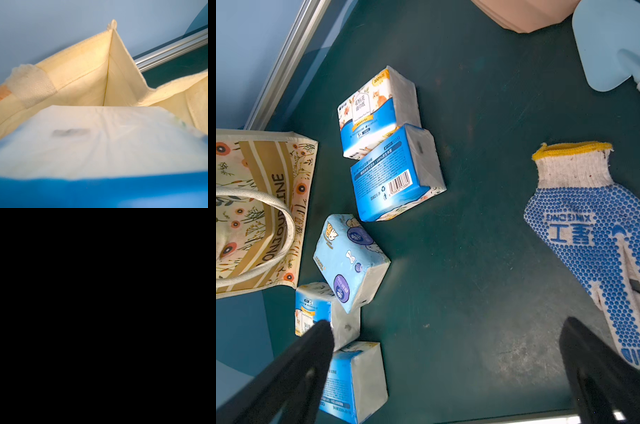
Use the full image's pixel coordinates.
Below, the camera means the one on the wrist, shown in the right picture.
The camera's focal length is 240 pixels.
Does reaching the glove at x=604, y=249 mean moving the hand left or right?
Right, that's it.
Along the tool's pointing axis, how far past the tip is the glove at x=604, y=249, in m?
Estimated 0.129 metres.
